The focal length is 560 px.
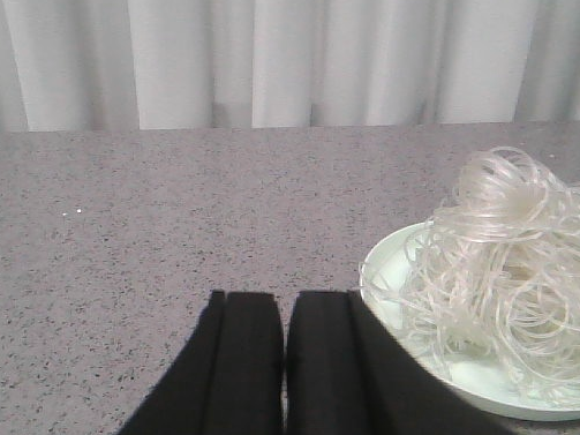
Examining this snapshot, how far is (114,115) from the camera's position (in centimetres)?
66.9

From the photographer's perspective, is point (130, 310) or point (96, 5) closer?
point (130, 310)

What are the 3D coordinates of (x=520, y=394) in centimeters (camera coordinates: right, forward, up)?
(13.1, 32.7, -10.0)

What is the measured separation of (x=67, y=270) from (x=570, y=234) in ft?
1.11

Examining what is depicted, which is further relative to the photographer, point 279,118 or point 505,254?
point 279,118

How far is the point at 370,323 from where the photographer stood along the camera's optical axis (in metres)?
0.10

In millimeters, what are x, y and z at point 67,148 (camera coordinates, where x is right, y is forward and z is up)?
(-236, 601, 74)

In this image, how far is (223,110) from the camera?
68.4 cm

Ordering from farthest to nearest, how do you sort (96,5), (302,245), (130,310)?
1. (96,5)
2. (302,245)
3. (130,310)

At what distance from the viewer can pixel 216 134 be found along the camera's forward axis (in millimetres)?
640

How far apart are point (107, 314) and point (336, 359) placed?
0.32 m

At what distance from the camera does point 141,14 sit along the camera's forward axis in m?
0.58

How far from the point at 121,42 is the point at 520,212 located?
1.551 ft

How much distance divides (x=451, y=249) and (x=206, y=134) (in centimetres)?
37.4

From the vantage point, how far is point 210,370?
0.09 meters

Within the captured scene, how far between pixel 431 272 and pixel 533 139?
373 millimetres

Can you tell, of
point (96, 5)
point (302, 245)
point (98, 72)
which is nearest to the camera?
point (302, 245)

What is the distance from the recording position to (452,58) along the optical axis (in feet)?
2.21

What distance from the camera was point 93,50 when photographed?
2.060 feet

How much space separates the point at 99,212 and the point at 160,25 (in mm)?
226

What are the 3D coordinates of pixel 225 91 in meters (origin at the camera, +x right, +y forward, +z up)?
(-0.077, 0.673, 0.151)

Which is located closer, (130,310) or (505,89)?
(130,310)

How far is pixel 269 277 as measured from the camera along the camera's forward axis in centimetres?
41.7
